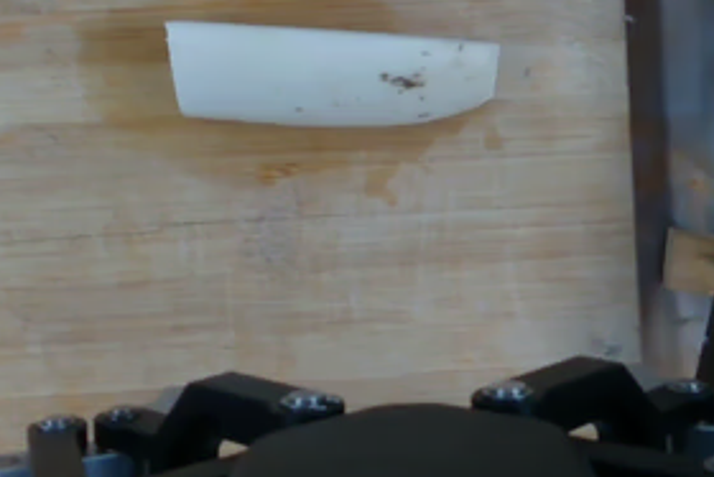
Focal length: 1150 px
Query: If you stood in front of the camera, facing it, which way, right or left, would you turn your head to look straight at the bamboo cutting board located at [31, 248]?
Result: right
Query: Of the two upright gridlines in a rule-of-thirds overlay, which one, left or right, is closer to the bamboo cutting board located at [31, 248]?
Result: left
